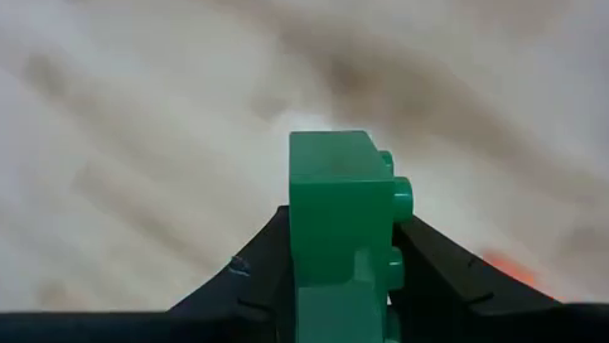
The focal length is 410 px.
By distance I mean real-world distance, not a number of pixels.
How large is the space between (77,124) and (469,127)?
10.01 inches

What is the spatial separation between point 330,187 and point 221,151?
7.42 inches

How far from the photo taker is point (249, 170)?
25.8 cm

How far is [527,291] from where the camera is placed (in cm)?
6.4

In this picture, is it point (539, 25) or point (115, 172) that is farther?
point (115, 172)

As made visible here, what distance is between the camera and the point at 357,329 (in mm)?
89

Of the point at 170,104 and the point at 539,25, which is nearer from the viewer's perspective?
the point at 539,25

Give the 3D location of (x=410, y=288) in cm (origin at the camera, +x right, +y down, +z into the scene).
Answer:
(2.1, 2.4, 8.4)

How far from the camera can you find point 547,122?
0.207 metres

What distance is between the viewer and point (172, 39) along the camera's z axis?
0.249 m

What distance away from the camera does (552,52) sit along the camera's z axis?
0.199m

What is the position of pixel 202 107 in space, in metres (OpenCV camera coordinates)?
(-0.064, -0.040, 0.256)

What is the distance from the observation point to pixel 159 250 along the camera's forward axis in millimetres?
293

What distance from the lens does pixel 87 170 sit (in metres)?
0.291

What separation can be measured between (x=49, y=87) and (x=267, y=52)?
0.531 ft

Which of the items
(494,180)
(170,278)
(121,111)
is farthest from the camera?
(170,278)

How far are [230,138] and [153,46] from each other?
7.5cm

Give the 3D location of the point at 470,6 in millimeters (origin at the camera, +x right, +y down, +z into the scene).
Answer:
(84, -83, 203)

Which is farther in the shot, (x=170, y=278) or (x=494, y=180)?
(x=170, y=278)

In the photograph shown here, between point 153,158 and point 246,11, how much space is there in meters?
0.115

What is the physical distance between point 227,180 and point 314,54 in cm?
9.7

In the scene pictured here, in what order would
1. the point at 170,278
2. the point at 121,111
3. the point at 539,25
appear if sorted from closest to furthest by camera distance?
the point at 539,25 < the point at 121,111 < the point at 170,278

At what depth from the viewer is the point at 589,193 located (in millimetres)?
211
